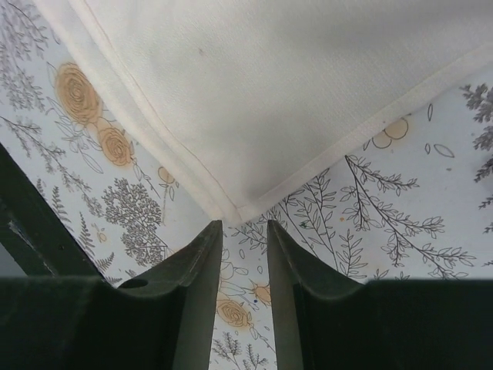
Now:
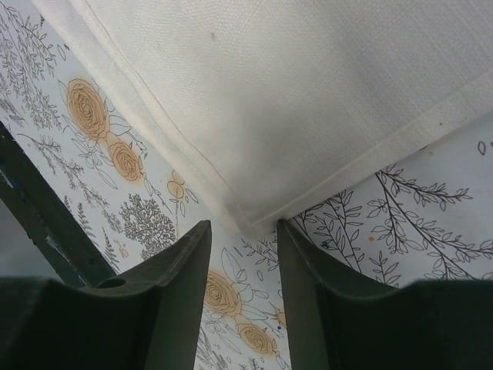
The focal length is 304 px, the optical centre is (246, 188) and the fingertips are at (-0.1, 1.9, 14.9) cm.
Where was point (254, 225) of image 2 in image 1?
[239, 211]
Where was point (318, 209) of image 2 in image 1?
[299, 194]
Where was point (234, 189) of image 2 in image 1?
[220, 180]
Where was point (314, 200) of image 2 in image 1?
[293, 187]
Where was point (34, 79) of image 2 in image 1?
[17, 58]
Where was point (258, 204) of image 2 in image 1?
[242, 193]
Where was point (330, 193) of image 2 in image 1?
[305, 180]
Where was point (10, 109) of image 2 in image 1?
out of view
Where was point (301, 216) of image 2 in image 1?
[284, 200]
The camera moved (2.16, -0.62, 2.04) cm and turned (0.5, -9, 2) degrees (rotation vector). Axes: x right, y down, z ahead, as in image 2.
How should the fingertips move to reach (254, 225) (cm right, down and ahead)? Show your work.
Match in image 1: (239, 211)
Lens distortion: small
Corrected for the turn = (239, 211) rotated by (-0.5, 9, -2) degrees = (288, 213)
Shift in x = 288 - 254 = 34 px
Pixels from centre = 288 - 246 = 42 px
Depth = (focal length * move right - pixels from centre * move ahead) / shift = (304 * 2.16 - 42 * 2.04) / 34 = (656.64 - 85.68) / 34 = 570.96 / 34 = 16.8 cm
Right of the camera = (x - centre x) * depth / focal length = (254 - 246) * 16.8 / 304 = 0.4 cm
Down from the camera = (y - centre y) * depth / focal length = (225 - 188) * 16.8 / 304 = 2.0 cm
Offset = (right, down, depth) - fingertips = (0.4, 2.0, 16.8) - (-0.1, 1.9, 14.9) = (0.5, 0.1, 1.9) cm
Between the fingers? maybe
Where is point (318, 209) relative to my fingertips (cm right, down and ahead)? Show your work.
Match in image 1: (299, 194)
Lens distortion: small
Corrected for the turn = (299, 194) rotated by (-0.5, 9, -2) degrees = (350, 194)
Shift in x = 350 - 318 = 32 px
Pixels from centre = 350 - 246 = 104 px
Depth = (focal length * move right - pixels from centre * move ahead) / shift = (304 * 2.16 - 104 * 2.04) / 32 = (656.64 - 212.16) / 32 = 444.48 / 32 = 13.9 cm
Right of the camera = (x - centre x) * depth / focal length = (318 - 246) * 13.9 / 304 = 3.3 cm
Down from the camera = (y - centre y) * depth / focal length = (209 - 188) * 13.9 / 304 = 1.0 cm
Offset = (right, down, depth) - fingertips = (3.3, 1.0, 13.9) - (-0.1, 1.9, 14.9) = (3.4, -0.9, -1.0) cm
Between the fingers? maybe
